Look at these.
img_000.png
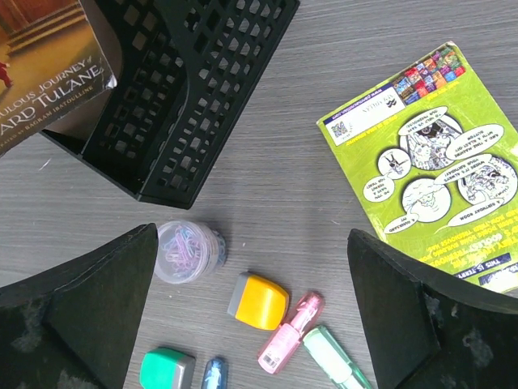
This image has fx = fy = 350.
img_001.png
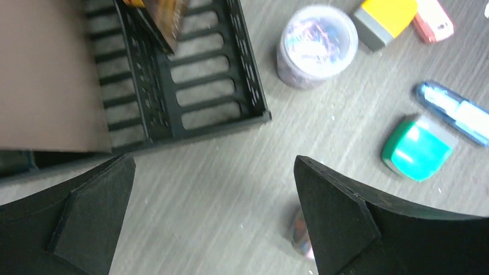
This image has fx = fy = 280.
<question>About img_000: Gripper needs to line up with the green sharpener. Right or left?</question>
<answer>left</answer>
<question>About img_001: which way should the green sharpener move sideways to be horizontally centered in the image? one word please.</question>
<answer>left</answer>
